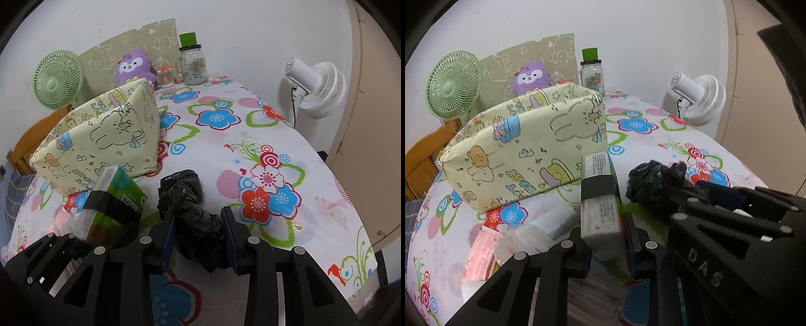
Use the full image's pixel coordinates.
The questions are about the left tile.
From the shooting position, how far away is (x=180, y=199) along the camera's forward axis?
0.115 m

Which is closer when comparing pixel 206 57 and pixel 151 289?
pixel 151 289

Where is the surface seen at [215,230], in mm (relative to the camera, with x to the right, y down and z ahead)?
(11, 39, 97)

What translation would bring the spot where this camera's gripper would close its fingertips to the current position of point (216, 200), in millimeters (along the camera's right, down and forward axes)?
(17, -7, 25)

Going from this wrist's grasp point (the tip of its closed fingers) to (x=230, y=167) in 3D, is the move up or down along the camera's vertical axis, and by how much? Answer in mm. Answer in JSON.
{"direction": "up", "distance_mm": 42}

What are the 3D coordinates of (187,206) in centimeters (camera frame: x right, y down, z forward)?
(-0.9, 2.5, 11.0)

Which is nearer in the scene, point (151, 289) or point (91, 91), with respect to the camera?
point (151, 289)

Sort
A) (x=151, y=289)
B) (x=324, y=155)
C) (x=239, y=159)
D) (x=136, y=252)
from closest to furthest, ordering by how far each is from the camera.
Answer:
(x=136, y=252) → (x=151, y=289) → (x=239, y=159) → (x=324, y=155)

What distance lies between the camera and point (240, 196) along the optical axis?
0.154 m

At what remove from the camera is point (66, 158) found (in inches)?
5.47

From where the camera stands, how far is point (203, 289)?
0.098 m

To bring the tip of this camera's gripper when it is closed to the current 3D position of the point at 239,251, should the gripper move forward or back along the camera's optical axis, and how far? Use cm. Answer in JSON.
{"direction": "back", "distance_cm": 5.8}

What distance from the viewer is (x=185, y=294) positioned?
0.096 metres

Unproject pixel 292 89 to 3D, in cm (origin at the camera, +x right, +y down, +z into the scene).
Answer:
(37.7, -33.2, 47.5)

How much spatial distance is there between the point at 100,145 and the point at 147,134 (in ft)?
0.182

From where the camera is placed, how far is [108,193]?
0.105 m

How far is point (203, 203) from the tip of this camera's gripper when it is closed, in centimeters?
2.6

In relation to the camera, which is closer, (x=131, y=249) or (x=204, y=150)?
(x=131, y=249)

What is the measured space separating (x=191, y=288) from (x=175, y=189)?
0.280ft

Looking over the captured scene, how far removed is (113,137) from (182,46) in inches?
16.53

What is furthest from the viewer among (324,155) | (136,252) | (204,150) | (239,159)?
(324,155)

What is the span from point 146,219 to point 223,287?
101mm

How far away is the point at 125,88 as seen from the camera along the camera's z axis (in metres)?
0.225

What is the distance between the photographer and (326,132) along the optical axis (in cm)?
83.9

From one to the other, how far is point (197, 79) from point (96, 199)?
463 millimetres

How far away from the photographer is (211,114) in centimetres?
28.5

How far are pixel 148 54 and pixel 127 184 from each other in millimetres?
581
